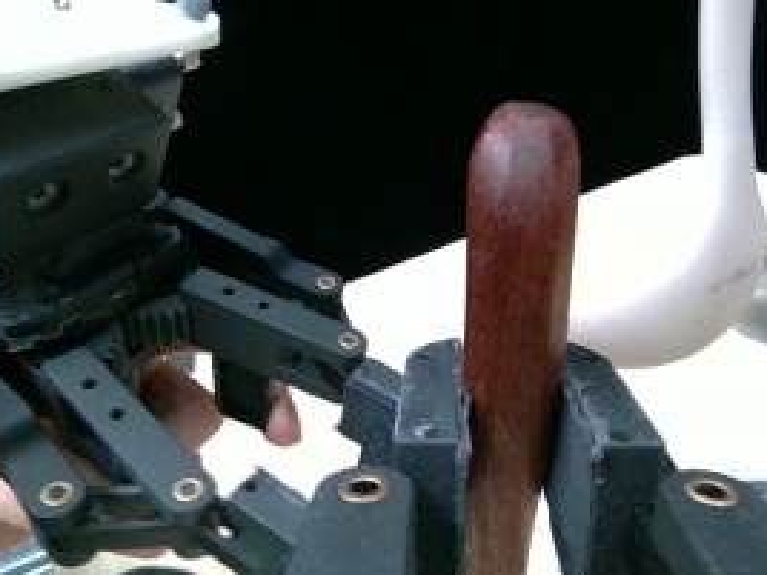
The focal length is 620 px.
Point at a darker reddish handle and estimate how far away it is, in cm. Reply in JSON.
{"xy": [522, 187], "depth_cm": 7.3}
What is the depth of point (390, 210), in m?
1.132
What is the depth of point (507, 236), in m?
0.074
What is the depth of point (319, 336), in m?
0.160
